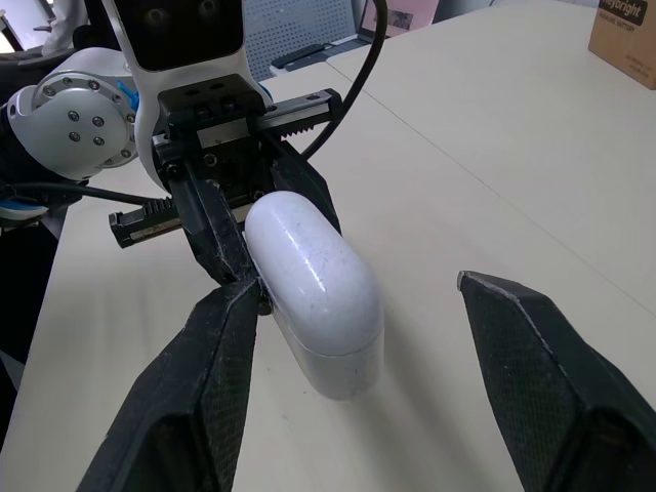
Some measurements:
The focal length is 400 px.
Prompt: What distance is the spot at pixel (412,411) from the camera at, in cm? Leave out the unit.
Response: 22.4

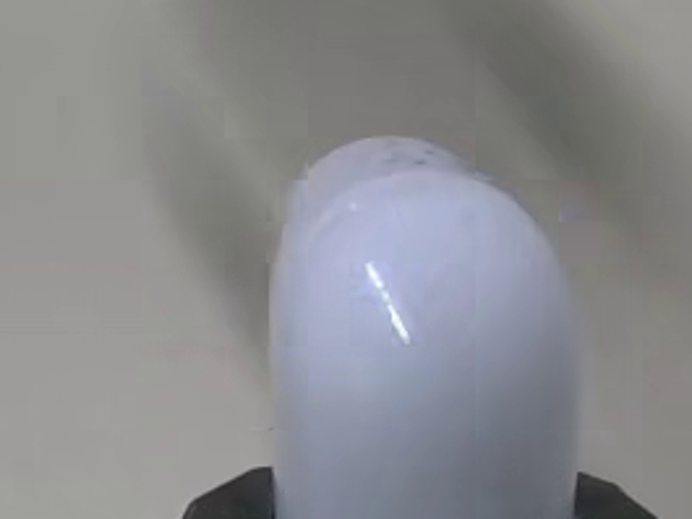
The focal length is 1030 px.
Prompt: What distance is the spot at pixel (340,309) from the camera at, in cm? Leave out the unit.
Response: 6.5

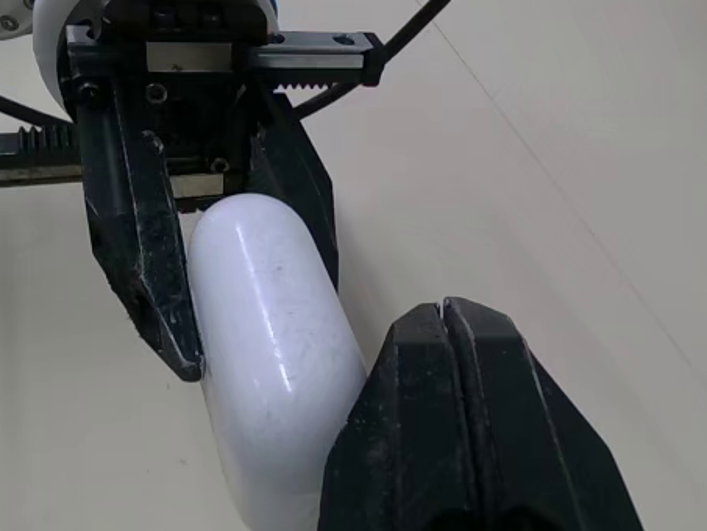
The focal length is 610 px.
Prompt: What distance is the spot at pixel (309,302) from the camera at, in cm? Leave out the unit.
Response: 8.8

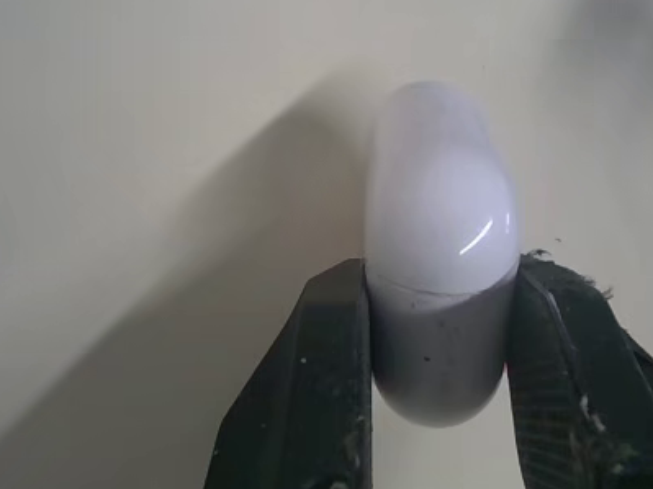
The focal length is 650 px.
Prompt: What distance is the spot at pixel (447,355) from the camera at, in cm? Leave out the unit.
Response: 8.1

